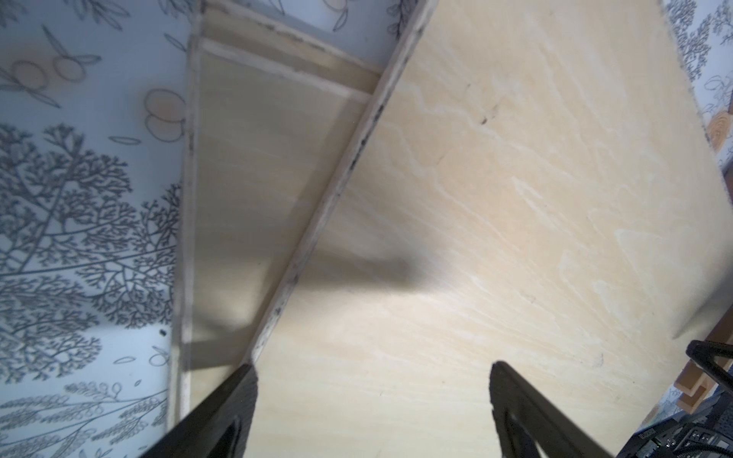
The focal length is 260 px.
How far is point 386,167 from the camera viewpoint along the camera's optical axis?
3.83 inches

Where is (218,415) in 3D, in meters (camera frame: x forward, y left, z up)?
(0.075, 0.044, -0.051)

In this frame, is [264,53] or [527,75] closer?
[264,53]

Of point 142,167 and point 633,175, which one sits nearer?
point 142,167

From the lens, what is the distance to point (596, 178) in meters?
0.142

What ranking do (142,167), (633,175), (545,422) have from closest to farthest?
1. (545,422)
2. (142,167)
3. (633,175)

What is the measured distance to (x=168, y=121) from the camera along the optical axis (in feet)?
0.275

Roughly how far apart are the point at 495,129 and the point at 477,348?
0.110 meters

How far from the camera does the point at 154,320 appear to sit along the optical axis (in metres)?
0.101

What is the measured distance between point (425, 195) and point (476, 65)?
0.048 meters

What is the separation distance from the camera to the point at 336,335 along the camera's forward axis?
0.368ft

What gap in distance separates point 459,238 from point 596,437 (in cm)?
35.9

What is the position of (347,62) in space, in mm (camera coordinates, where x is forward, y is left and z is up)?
(89, 8, 53)

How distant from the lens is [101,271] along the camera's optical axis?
90 mm

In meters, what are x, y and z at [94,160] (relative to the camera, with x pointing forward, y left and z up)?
(0.080, 0.086, 0.019)

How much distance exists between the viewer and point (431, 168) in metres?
0.102

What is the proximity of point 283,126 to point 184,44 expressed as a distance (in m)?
0.037

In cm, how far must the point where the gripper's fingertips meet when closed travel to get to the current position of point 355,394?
3.9

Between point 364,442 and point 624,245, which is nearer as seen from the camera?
point 364,442

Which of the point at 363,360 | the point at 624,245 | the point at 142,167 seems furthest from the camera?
the point at 624,245

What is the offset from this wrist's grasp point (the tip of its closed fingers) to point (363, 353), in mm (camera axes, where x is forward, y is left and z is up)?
(24, 3, -4)

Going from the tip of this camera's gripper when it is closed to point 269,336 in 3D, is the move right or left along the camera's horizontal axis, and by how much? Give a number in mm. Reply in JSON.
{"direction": "left", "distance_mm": 40}

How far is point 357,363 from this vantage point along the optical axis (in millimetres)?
120

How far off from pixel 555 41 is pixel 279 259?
0.136 meters

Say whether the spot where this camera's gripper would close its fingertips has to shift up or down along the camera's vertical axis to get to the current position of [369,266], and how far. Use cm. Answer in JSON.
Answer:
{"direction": "up", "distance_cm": 3.5}

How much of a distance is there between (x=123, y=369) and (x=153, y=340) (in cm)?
1.6

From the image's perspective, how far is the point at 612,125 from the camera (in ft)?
0.440
